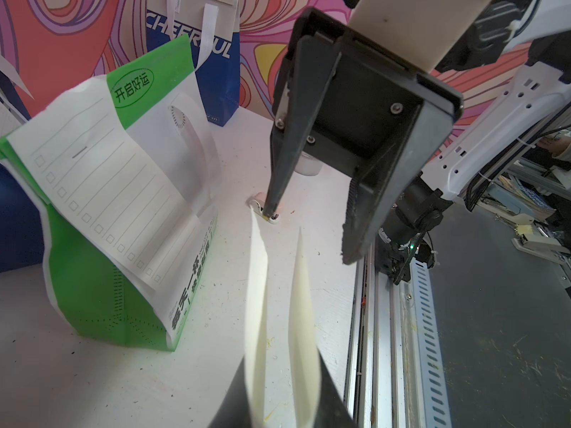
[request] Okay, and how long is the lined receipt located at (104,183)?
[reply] 13.7 centimeters.
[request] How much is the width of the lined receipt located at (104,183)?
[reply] 6.8 centimeters.
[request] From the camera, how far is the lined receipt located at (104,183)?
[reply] 15.4 centimeters.
